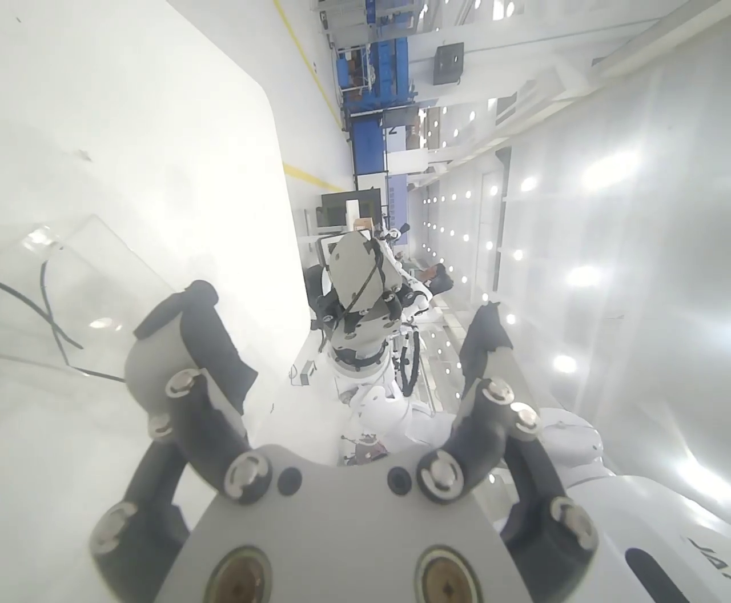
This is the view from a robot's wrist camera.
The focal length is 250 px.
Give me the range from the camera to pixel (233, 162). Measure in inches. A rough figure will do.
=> approximately 16 in
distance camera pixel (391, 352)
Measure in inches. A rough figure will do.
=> approximately 13 in
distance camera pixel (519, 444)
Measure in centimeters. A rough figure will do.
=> approximately 7 cm
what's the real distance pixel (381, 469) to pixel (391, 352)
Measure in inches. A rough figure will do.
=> approximately 11 in
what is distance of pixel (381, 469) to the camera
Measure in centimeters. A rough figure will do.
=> approximately 6 cm
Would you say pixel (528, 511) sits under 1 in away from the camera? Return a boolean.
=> false
